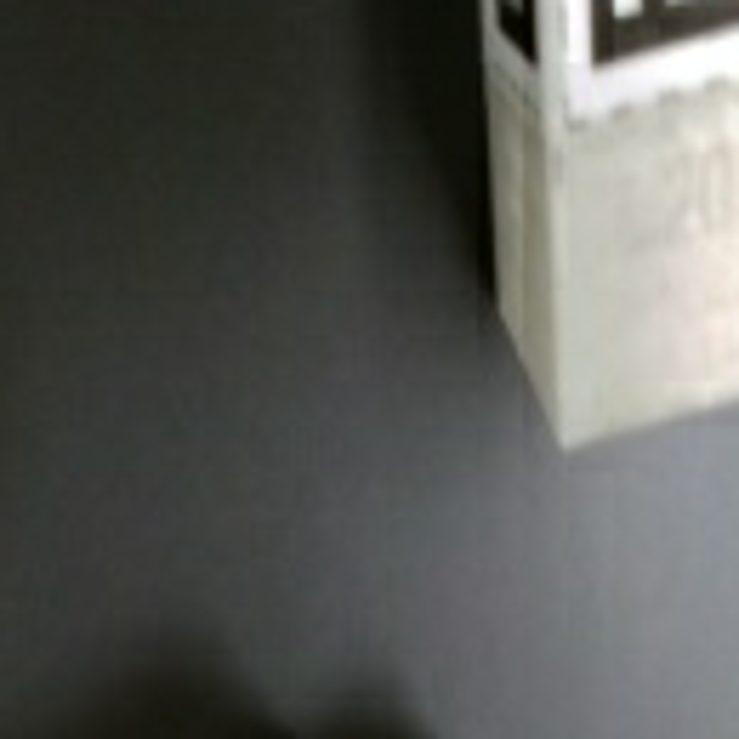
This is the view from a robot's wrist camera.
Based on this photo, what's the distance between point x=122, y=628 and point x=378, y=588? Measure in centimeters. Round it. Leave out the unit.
3
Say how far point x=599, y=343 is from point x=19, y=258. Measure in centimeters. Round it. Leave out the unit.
7
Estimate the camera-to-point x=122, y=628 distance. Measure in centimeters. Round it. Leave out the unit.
12
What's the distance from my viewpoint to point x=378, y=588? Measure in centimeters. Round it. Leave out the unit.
13
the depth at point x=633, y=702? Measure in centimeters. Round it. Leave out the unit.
13
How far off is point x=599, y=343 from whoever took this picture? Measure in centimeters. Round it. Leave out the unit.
9
